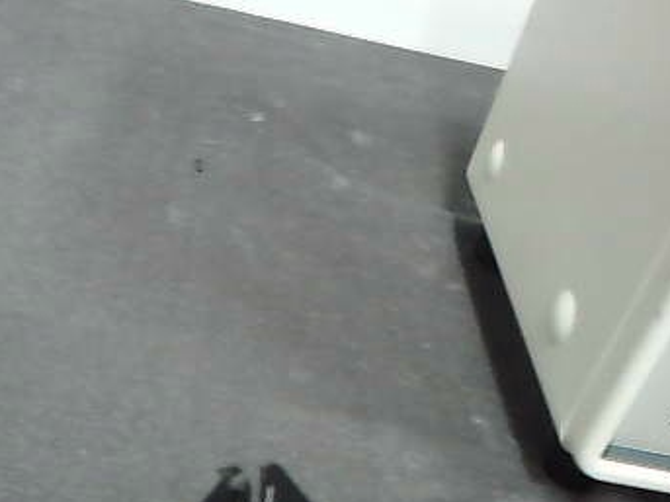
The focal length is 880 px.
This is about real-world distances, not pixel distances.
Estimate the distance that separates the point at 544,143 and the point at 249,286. about 13.0 cm
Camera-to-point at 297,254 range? about 39.9 cm
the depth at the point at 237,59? about 58.7 cm
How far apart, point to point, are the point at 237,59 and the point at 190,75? about 5.3 cm
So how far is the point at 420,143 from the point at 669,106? about 28.0 cm
